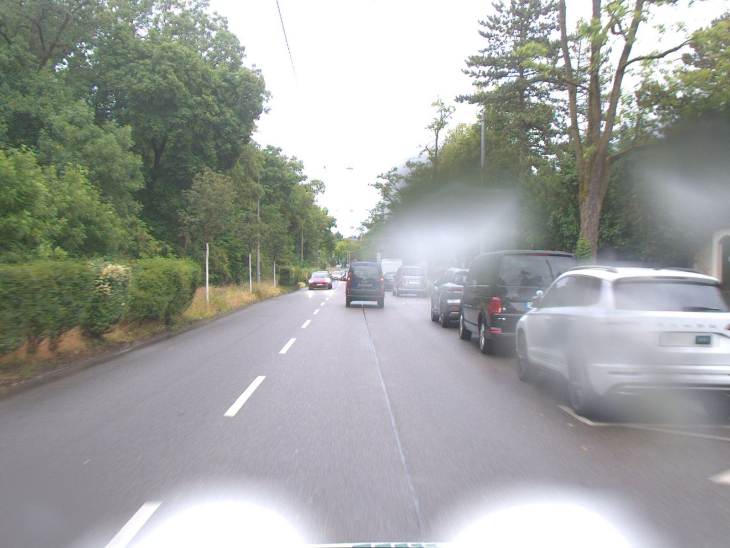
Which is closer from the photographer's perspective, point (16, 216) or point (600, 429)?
point (600, 429)

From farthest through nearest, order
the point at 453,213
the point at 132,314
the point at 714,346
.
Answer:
1. the point at 453,213
2. the point at 132,314
3. the point at 714,346

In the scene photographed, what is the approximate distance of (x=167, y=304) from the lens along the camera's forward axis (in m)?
18.0

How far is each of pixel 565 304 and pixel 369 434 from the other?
3481 millimetres

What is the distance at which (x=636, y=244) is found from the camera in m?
21.7

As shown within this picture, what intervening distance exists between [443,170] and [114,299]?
49460mm

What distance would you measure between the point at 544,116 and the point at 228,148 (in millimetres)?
18512

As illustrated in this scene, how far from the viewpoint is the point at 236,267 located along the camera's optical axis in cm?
6894

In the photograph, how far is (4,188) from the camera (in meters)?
23.2

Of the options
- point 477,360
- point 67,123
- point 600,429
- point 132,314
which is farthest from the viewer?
point 67,123

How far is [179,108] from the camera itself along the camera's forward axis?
42.4 m

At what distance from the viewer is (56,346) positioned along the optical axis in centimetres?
1279

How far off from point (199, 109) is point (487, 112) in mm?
18725

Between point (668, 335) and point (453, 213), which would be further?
point (453, 213)

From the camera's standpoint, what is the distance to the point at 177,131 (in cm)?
4176

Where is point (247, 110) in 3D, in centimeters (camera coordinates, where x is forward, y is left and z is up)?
(4600, 729, 973)

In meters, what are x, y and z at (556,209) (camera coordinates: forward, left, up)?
(29.77, -7.77, 2.49)

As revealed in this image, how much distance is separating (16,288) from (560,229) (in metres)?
22.1

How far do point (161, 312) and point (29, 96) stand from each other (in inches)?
927

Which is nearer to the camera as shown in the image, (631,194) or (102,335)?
(102,335)

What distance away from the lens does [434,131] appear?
5242cm

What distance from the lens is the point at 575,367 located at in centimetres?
855

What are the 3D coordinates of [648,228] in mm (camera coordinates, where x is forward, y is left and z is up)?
(20817, -8046, 1232)
